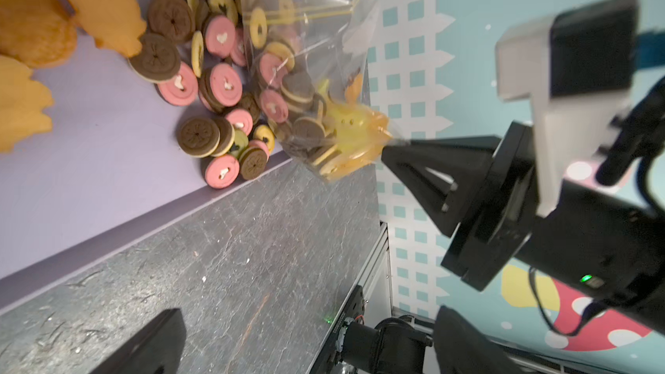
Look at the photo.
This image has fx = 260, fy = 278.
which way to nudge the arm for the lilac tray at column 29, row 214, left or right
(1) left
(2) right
(1)
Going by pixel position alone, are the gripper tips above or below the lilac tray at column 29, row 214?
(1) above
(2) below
(2)
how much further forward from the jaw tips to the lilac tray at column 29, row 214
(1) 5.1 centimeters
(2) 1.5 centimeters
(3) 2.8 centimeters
(1)
